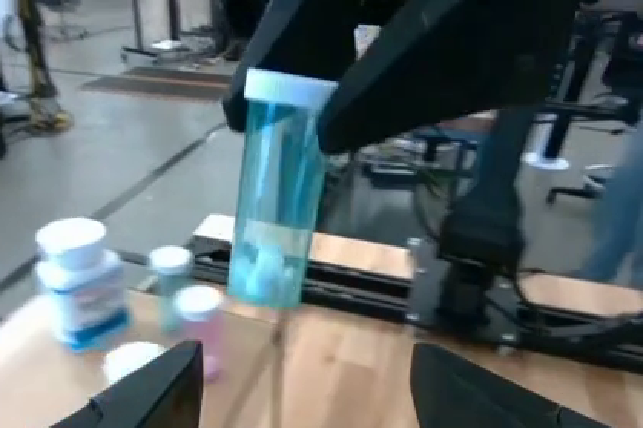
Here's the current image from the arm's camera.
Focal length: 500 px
[INFO] the pink bottle at pixel column 198, row 299 sideways correction: left by 55 millimeters
[INFO] the white bottle at pixel column 79, row 267 depth value: 326 millimeters
[INFO] the white bottle at pixel column 79, row 267 horizontal side vs hand: left
[INFO] the pink bottle at pixel column 198, row 299 forward distance from tips along the gripper's axis: 185 millimeters
